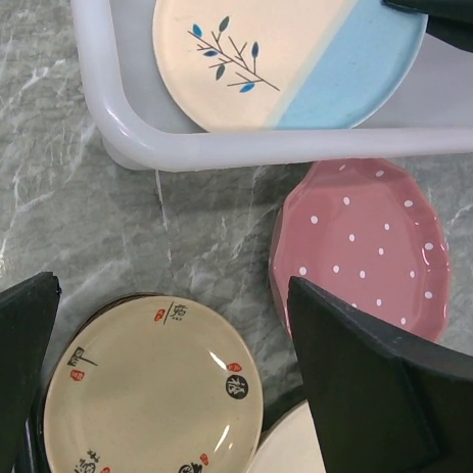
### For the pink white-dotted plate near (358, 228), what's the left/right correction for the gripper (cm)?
15.0 right

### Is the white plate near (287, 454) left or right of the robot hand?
right

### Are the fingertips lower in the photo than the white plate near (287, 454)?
no

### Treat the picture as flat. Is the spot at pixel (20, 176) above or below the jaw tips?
above

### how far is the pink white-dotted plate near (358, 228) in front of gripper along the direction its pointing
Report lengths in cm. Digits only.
14.3

